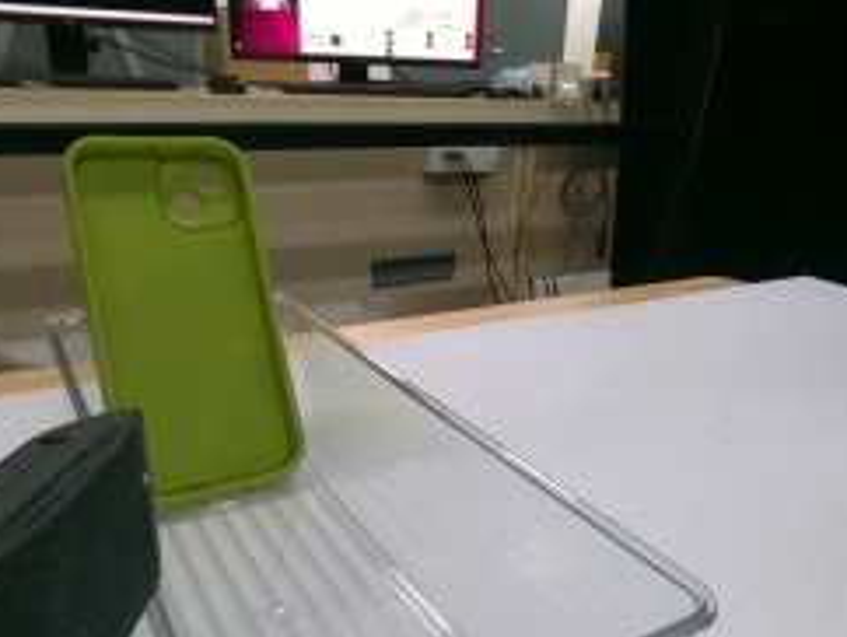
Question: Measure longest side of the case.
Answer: 6.1 inches

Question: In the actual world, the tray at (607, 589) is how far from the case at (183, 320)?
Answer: 8.7 inches

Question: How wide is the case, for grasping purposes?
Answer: 2.9 inches

